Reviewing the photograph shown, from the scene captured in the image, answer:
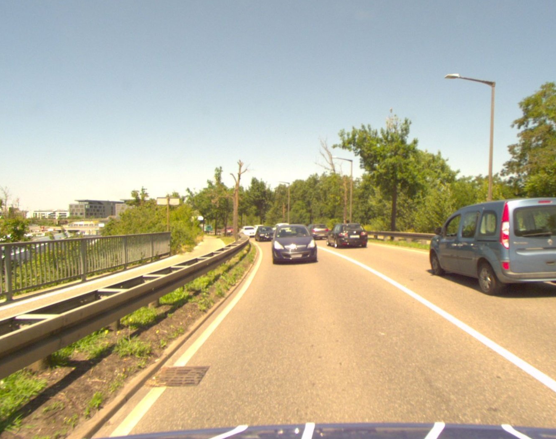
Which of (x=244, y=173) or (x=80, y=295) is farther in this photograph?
(x=244, y=173)

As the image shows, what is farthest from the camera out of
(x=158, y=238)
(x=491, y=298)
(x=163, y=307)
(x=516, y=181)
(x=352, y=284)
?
(x=516, y=181)

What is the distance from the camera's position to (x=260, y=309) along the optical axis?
7.48 meters

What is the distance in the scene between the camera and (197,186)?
7094cm

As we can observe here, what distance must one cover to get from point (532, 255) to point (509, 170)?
29418 mm

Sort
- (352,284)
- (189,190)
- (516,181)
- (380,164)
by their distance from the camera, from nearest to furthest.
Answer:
(352,284) < (380,164) < (516,181) < (189,190)

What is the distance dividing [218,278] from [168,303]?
3.14 m

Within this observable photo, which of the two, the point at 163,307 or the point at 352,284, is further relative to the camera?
the point at 352,284

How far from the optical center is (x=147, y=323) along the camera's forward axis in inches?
225

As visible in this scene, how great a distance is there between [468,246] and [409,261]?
6.53 m

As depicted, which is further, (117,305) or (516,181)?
(516,181)

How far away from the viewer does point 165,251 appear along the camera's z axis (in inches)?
617

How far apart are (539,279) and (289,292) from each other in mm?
5134

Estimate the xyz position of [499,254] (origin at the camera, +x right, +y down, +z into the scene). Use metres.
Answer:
(3.83, 0.59, 6.27)

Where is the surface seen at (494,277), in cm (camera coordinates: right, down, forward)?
(388, 104, 649)

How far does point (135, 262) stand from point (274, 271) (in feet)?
14.7

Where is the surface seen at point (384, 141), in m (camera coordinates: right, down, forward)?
(7.16, -5.15, 25.12)

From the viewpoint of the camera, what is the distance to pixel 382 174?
77.5ft

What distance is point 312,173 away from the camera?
168 ft

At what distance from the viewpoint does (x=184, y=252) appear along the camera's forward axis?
59.9 ft

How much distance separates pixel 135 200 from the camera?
50046 mm

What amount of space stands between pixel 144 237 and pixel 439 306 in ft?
32.7

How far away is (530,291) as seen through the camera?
5584mm
